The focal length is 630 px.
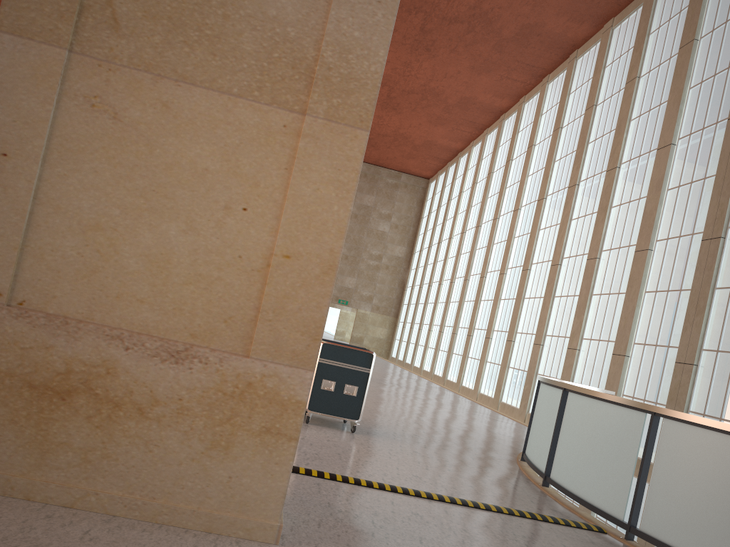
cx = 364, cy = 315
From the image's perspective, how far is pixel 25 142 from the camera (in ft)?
16.2

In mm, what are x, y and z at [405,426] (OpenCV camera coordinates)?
(890, 2480, 13933)

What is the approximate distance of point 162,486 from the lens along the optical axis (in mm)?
5092

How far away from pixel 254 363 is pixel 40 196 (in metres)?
2.14

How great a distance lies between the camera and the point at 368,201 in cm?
5972

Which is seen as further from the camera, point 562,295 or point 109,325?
point 562,295

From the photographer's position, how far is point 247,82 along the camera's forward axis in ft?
17.0

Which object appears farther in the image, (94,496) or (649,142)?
(649,142)

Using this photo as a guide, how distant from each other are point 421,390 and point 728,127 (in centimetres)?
1401

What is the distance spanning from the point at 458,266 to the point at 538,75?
13.7m

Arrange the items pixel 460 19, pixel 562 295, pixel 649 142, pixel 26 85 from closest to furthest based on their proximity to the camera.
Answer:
1. pixel 26 85
2. pixel 649 142
3. pixel 562 295
4. pixel 460 19

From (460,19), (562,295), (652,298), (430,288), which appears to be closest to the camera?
(652,298)

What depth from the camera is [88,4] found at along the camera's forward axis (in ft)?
16.5

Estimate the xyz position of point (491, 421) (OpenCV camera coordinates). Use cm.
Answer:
(394, 332, 1963)

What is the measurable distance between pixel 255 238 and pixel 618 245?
65.7 feet

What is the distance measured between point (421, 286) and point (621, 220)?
100ft

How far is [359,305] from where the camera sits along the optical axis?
5965cm

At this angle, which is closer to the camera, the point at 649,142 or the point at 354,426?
the point at 354,426

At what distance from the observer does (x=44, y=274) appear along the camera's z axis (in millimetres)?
4989

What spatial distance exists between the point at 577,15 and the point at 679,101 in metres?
9.38

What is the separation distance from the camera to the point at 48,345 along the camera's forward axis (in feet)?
16.3

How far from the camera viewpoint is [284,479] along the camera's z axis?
5.22 metres

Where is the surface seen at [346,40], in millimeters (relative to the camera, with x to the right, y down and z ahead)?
(-158, -2296, 5269)
